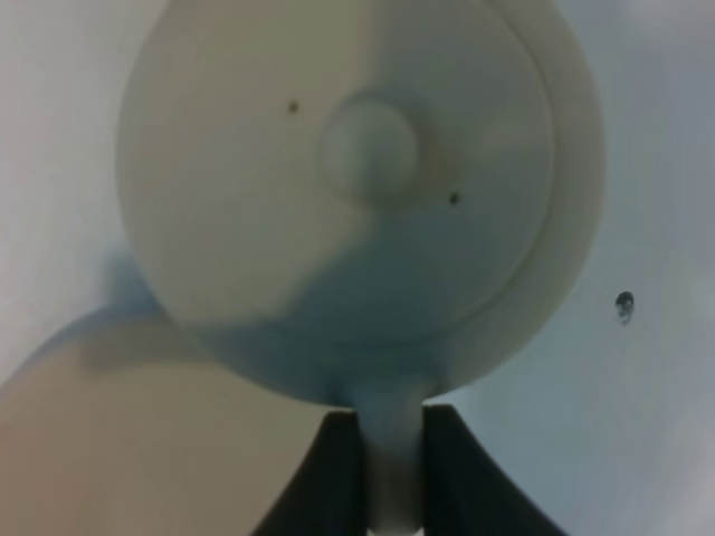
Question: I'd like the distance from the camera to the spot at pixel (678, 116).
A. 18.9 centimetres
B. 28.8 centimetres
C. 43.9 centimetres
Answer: A.

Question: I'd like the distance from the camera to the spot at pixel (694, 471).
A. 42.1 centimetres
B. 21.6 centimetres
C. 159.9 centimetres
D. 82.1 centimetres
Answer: B.

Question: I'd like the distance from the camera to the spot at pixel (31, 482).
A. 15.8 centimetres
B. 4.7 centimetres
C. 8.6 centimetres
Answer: A.

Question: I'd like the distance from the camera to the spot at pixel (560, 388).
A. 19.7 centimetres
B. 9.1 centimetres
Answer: A.

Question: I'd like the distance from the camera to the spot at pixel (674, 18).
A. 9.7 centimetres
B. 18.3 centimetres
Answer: B.

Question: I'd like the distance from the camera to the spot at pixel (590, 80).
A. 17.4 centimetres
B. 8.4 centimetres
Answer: A.

